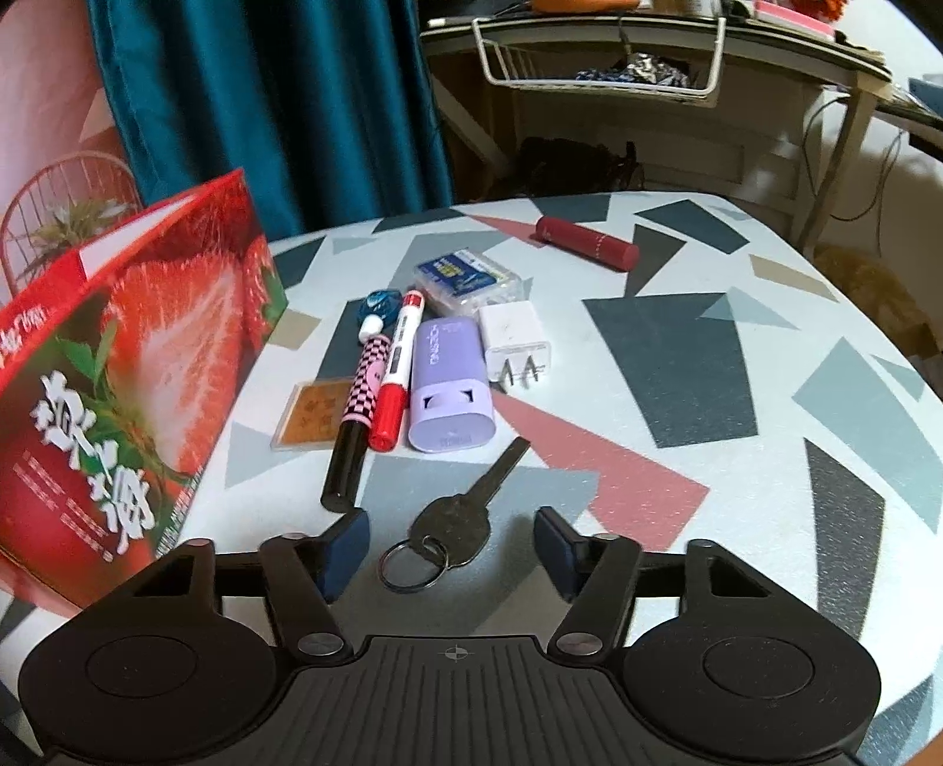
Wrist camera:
One statement says the red cardboard box near (129,349) is right of the image centre; another says it is left. Which should be accepted, the first or the second?
=> the second
Compared with the left side of the image, does the right side show less or more of the red cardboard box near (129,349)?
=> less
